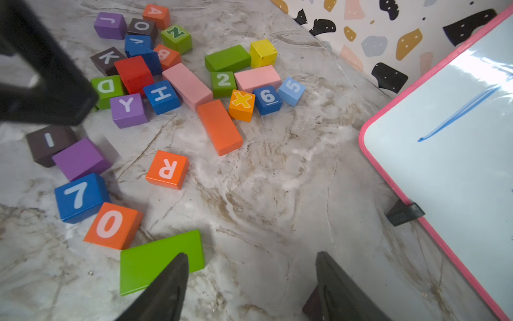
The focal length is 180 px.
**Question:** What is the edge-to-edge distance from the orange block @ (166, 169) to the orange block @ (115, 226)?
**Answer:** 2.5 centimeters.

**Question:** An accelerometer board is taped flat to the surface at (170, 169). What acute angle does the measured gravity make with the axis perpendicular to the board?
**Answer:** 0 degrees.

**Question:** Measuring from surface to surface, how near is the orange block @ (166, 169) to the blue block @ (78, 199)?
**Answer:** 3.2 centimeters.

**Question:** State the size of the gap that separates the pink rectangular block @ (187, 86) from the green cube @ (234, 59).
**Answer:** 2.7 centimeters.

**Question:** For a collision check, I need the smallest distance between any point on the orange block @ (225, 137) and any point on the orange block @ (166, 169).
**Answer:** 3.1 centimeters.

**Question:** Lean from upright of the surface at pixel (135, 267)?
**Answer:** 87 degrees.

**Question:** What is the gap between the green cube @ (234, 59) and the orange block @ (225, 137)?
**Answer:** 4.9 centimeters.

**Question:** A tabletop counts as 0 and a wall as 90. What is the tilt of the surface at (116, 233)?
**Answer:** 3 degrees.

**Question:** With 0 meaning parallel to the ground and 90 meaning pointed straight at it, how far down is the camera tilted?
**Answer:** 62 degrees.

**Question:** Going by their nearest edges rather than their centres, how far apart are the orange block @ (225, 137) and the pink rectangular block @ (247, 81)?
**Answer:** 3.5 centimeters.

